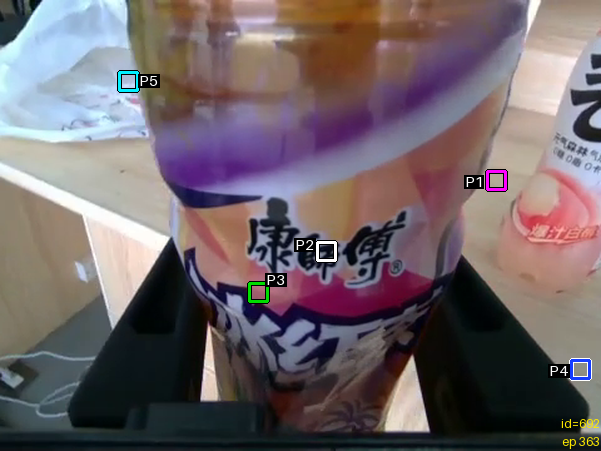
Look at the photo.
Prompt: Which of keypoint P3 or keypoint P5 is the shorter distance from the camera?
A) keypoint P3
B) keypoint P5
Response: A

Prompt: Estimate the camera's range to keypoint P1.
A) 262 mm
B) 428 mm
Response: B

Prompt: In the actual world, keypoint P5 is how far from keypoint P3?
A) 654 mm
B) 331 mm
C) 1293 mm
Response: A

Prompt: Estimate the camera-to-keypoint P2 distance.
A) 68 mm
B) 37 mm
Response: A

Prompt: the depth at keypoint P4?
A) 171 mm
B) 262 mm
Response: B

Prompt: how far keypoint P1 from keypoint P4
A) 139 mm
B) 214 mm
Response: B

